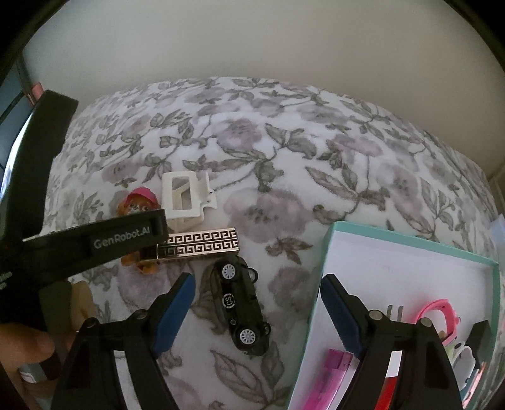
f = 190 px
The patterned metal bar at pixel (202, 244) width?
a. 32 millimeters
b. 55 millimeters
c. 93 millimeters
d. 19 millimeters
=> d
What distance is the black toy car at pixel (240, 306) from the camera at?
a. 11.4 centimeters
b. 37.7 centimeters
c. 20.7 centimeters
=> a
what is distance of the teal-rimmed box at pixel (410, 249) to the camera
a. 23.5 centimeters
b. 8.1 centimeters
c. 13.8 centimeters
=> c
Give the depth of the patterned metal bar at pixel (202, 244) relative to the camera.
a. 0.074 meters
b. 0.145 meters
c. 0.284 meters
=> b
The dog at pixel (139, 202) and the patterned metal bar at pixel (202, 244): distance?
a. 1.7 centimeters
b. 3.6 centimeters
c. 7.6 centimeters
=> c
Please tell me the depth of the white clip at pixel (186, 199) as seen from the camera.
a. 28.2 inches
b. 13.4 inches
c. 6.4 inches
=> c
